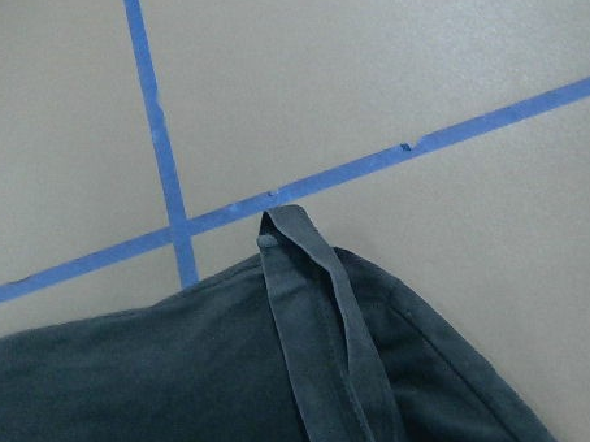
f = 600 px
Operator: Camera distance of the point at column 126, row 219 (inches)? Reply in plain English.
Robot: I'd say 13.3 inches.
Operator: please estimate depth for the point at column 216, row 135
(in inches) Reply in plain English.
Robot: The camera is 13.5 inches from the point at column 216, row 135.
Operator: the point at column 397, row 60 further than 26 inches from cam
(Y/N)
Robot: N
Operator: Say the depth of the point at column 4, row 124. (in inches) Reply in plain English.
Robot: The camera is 15.2 inches from the point at column 4, row 124.
